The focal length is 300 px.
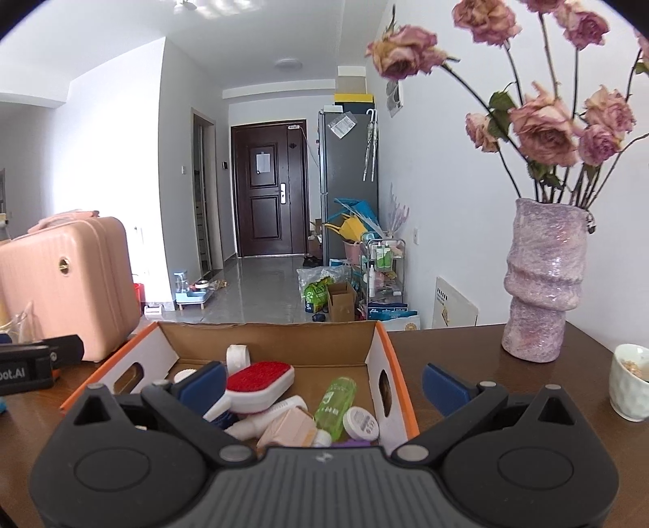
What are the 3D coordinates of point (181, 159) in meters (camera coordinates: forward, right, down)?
(2.652, -1.494, -1.384)

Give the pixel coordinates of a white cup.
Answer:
[631,382]

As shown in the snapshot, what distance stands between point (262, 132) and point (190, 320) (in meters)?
3.10

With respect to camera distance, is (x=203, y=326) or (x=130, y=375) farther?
(x=203, y=326)

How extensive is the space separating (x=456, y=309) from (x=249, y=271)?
3096 millimetres

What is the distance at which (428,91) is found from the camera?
1204mm

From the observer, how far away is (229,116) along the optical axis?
3.92 meters

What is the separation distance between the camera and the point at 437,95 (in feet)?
3.65

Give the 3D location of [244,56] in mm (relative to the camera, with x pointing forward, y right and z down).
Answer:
(2581, -934, -2708)

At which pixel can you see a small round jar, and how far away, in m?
[360, 423], 0.276 m

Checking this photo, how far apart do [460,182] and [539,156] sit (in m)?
0.97

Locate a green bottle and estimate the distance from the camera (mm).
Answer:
(337,406), 288 mm

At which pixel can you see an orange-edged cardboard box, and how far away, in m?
(396, 378), 0.272 m

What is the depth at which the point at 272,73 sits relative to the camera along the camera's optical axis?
3.20 m

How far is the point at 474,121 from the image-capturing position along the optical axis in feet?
1.17

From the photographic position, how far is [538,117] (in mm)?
173

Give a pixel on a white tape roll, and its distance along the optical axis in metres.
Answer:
(237,356), 0.367 metres

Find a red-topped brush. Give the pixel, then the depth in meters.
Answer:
(262, 380), 0.297 meters

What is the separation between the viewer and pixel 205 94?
3.00 metres

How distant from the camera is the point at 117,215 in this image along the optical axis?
89.36 inches

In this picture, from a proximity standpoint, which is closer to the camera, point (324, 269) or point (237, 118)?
point (324, 269)

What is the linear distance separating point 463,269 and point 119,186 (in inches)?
110.99

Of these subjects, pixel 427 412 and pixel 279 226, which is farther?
pixel 279 226
